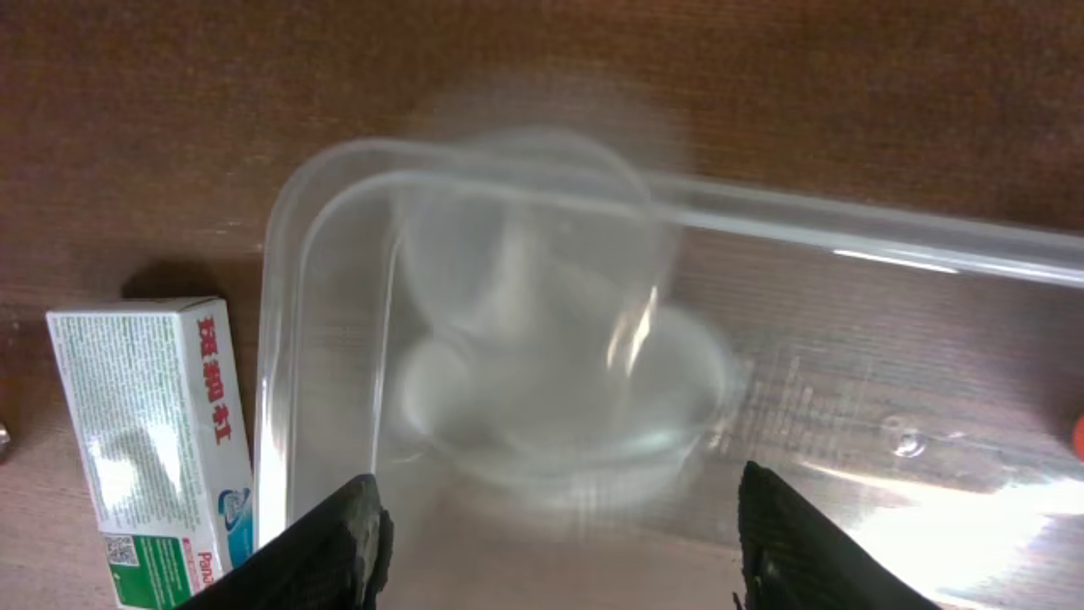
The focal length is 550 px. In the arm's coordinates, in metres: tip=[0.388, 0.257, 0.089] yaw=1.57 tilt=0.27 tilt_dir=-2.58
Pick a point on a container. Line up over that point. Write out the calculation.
Container: at (898, 316)
Where the gripper would land: (579, 351)
Gap right in the image ≈ 0.100 m
Gap up in the image ≈ 0.016 m
Image right, in the arm's axes = (cos(yaw), sin(yaw)) = (cos(1.57), sin(1.57)) = (0.001, 1.000)
Image up, in the arm's axes = (-sin(yaw), cos(yaw)) = (-1.000, 0.001)
Move = gap right · image right + gap up · image up = 0.100 · (0.001, 1.000) + 0.016 · (-1.000, 0.001) = (-0.016, 0.100) m
Goal = tip + move = (0.388, 0.257) + (-0.016, 0.100) = (0.372, 0.357) m
Length of the move = √((-0.016)² + 0.100²) = 0.101 m
Lined up before the move (within 0.02 m)? 0.101 ≥ 0.02, so no
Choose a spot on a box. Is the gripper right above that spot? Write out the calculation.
Box: at (144, 349)
Where the gripper would land: (579, 351)
Gap right in the image ≈ -0.146 m
Gap up in the image ≈ -0.001 m
Image right, in the arm's axes = (cos(yaw), sin(yaw)) = (cos(1.57), sin(1.57)) = (0.001, 1.000)
Image up, in the arm's axes = (-sin(yaw), cos(yaw)) = (-1.000, 0.001)
Move = gap right · image right + gap up · image up = -0.146 · (0.001, 1.000) + (-0.001) · (-1.000, 0.001) = (0.001, -0.146) m
Goal = tip + move = (0.388, 0.257) + (0.001, -0.146) = (0.389, 0.111) m
Length of the move = √(0.001² + (-0.146)²) = 0.146 m
Lined up (within 0.02 m)? 0.146 ≥ 0.02, so no
